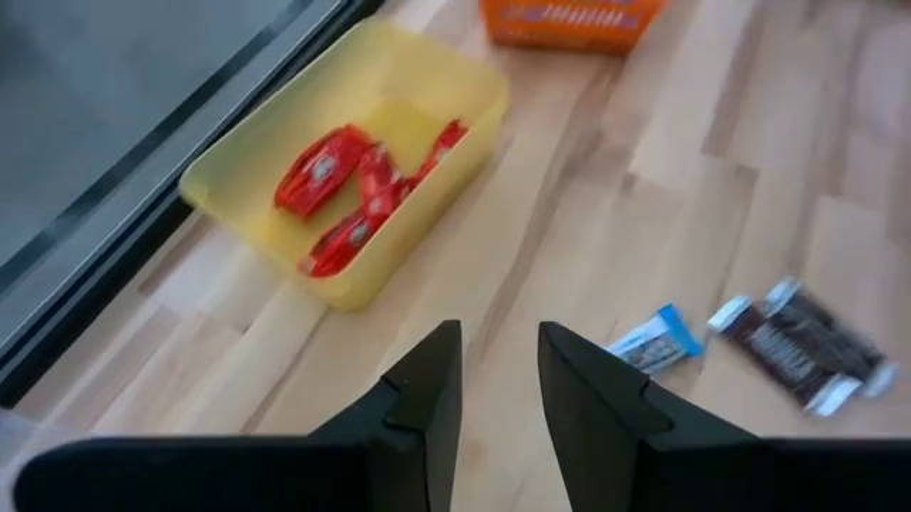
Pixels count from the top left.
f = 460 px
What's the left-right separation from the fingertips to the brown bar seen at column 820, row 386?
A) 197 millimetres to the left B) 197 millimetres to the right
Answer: B
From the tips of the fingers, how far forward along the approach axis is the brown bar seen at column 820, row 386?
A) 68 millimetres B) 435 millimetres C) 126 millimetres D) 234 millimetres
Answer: C
